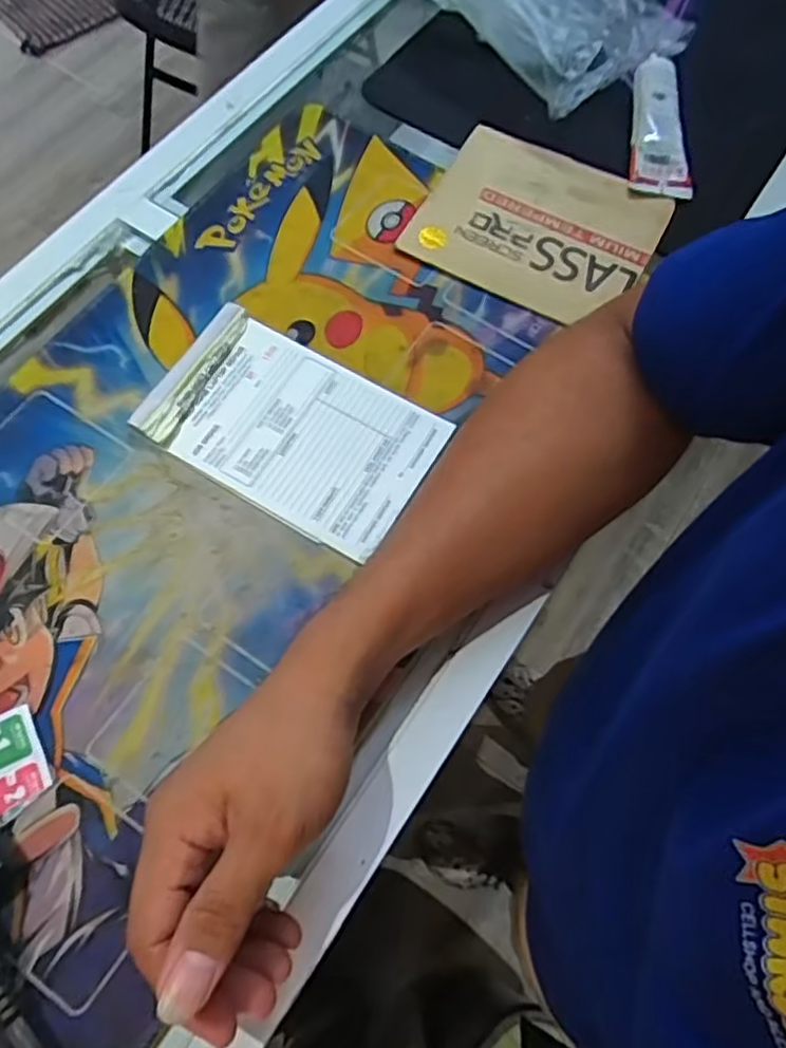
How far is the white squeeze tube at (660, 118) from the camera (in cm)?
53.8
